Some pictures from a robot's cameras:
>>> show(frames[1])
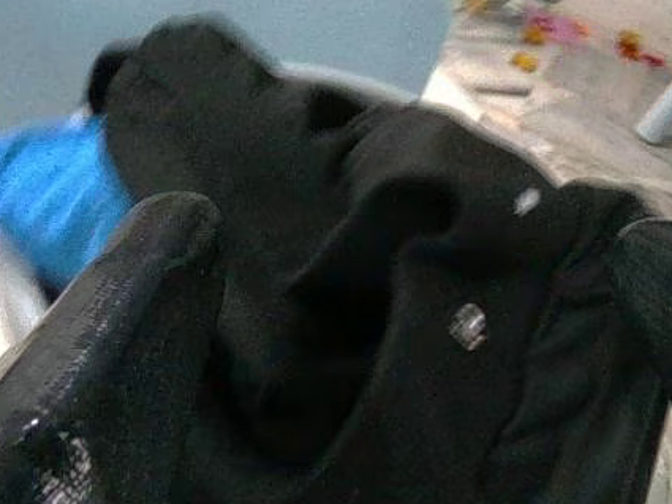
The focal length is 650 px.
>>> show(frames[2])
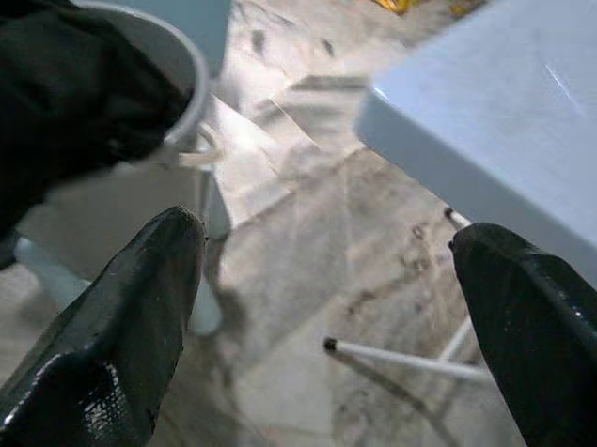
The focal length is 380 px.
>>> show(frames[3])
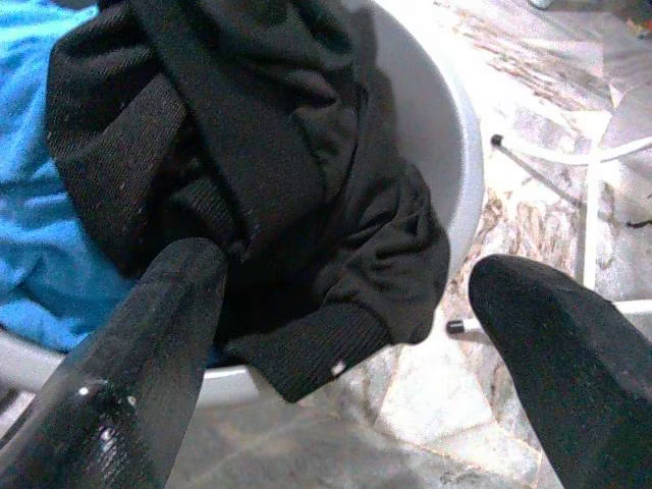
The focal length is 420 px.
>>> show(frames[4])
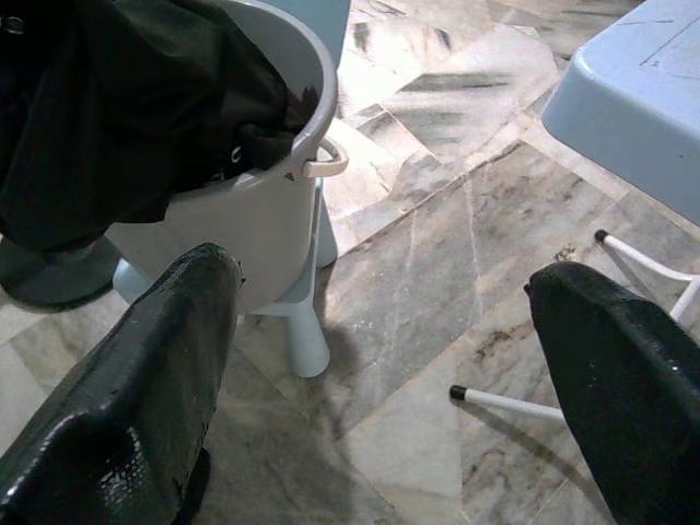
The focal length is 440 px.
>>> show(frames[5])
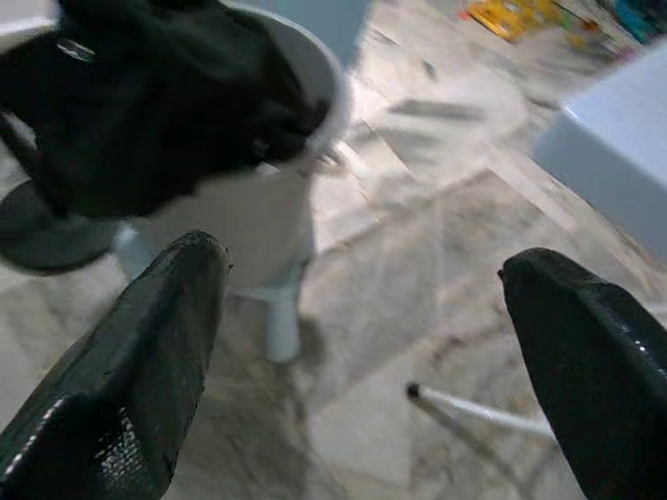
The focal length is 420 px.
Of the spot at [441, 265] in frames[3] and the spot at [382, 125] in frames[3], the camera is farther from the spot at [382, 125] in frames[3].
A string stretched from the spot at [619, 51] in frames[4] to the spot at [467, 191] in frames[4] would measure 902mm.
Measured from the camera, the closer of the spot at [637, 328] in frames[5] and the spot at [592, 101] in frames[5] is the spot at [637, 328] in frames[5].
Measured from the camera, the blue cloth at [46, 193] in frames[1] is 303mm away.
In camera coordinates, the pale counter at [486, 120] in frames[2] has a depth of 258mm.
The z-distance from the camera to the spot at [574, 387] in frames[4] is 84mm.
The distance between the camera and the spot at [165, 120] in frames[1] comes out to 270mm.
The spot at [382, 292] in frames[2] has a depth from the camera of 977mm.
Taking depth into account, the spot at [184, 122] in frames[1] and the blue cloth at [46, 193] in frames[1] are 83mm apart.
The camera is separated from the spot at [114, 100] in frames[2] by 340mm.
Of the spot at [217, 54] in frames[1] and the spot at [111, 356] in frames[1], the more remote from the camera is the spot at [217, 54] in frames[1].
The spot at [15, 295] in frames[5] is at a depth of 885mm.
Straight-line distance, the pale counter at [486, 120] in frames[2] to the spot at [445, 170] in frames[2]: 50mm.
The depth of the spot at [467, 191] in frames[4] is 1130mm.
